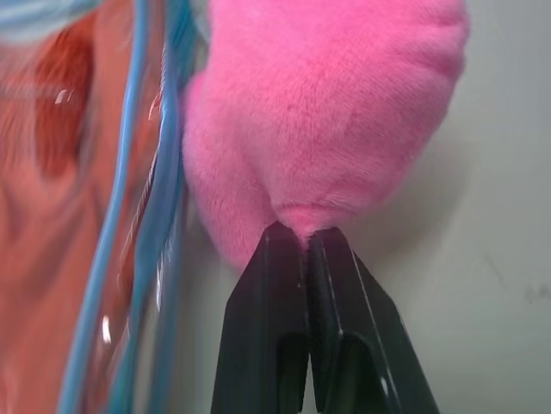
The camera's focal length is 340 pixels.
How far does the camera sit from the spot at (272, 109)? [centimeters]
Depth: 7.8 centimeters.
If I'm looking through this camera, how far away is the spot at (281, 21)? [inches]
Maybe 3.2 inches.
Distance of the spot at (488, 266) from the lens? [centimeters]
The spot at (488, 266) sits about 12.2 centimeters away.
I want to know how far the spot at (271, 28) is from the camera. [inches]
I'd estimate 3.2 inches.
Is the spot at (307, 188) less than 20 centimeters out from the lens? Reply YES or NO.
YES
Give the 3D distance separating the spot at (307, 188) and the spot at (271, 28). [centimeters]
Approximately 4.0 centimeters.
